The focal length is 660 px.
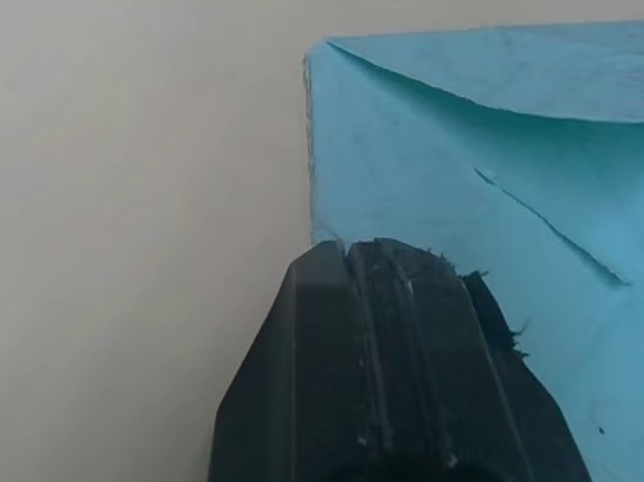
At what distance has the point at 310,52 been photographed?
131 millimetres

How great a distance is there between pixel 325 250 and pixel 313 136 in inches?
1.52

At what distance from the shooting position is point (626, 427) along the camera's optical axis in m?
0.088

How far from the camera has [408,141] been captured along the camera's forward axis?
0.111 meters

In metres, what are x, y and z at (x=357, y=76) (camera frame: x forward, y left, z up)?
(0.121, -0.006, 0.031)

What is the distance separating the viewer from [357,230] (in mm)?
102

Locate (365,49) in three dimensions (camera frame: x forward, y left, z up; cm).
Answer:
(12.5, -0.8, 3.7)

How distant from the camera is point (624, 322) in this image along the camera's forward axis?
95mm

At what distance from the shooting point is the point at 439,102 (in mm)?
115

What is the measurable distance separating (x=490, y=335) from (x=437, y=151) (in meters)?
0.048

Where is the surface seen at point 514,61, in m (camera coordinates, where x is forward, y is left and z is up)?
(0.120, -0.035, 0.033)

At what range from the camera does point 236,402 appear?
0.221 feet

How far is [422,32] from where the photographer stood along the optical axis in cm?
13.4

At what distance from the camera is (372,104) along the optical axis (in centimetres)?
11.6

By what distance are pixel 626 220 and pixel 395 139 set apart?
39 millimetres
